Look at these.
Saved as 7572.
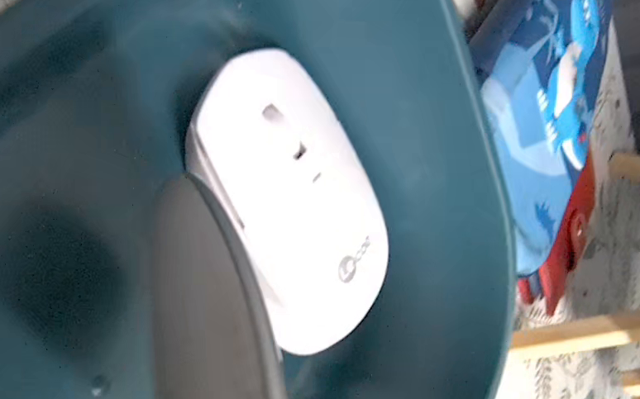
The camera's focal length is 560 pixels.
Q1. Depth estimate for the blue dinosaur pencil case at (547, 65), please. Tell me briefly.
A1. Measured from the camera, the blue dinosaur pencil case at (547, 65) is 30.3cm away.

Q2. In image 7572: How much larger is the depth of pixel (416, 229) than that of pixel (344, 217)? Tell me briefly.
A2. Along the optical axis, pixel (416, 229) is offset behind pixel (344, 217) by 2.9cm.

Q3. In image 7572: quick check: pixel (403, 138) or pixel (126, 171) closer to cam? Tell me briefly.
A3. Of pixel (403, 138) and pixel (126, 171), the shallower in depth is pixel (126, 171).

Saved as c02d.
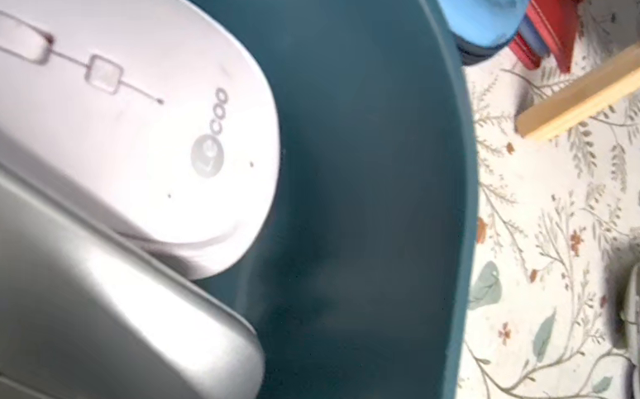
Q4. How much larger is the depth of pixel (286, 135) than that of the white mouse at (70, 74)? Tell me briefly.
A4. The depth gap between the white mouse at (70, 74) and the farther pixel (286, 135) is 4.9cm.

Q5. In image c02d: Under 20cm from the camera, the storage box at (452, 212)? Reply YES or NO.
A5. YES

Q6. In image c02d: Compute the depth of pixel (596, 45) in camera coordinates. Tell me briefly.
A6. Pixel (596, 45) sits 37.0cm from the camera.

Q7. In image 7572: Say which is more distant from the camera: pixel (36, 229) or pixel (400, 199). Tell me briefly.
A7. Comparing how far pixel (36, 229) and pixel (400, 199) are from the camera, the farther is pixel (400, 199).

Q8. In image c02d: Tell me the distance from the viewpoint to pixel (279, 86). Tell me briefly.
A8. Looking through the camera, pixel (279, 86) is about 14.8cm away.

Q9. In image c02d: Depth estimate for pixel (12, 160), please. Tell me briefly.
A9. From the lens, pixel (12, 160) is about 9.8cm away.

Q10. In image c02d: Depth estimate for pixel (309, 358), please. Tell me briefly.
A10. The range from the camera to pixel (309, 358) is 14.4cm.

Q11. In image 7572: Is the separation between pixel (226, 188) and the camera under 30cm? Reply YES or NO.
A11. YES

